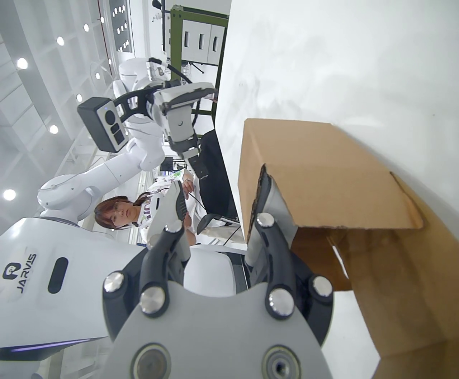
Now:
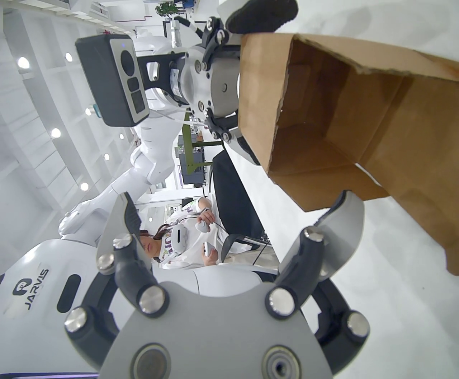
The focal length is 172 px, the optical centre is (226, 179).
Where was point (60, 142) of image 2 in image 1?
[27, 76]
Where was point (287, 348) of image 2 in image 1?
on the gripper
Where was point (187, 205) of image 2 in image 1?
[169, 174]
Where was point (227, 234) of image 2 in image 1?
[206, 213]
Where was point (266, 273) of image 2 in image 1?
[235, 255]
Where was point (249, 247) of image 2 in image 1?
[223, 223]
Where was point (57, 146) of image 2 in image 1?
[24, 80]
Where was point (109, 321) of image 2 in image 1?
on the gripper
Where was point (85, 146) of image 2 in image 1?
[55, 82]
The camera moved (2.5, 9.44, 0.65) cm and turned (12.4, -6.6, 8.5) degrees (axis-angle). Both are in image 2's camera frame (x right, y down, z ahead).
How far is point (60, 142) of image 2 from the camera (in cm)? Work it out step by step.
Match in image 1: (27, 76)
Lens distortion: too large to triangulate
Estimated depth ≈ 421.4 cm
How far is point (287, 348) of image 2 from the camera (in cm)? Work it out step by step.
Match in image 1: it moves with the camera, so can't triangulate
Estimated depth ≈ 4.6 cm
